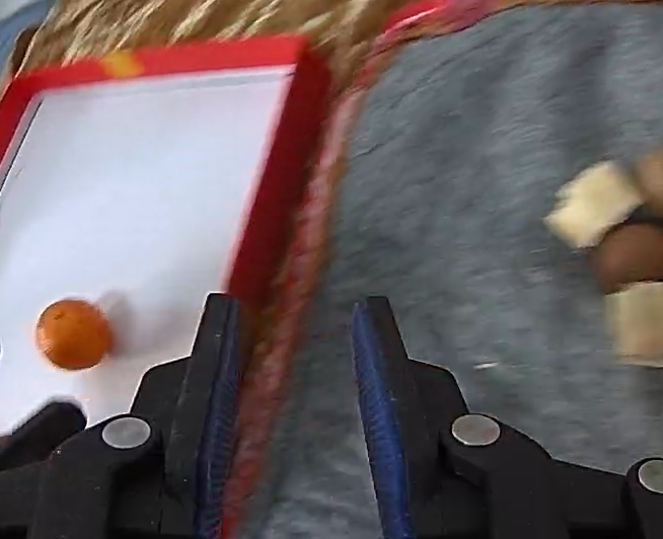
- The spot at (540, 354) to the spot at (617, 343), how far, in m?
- 0.026 m
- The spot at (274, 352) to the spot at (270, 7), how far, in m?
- 0.176 m
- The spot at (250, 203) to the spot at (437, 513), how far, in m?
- 0.175 m
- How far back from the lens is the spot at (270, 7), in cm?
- 29.6 cm
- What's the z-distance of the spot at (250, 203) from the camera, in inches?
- 9.2 in
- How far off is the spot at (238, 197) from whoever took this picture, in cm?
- 27.4 cm
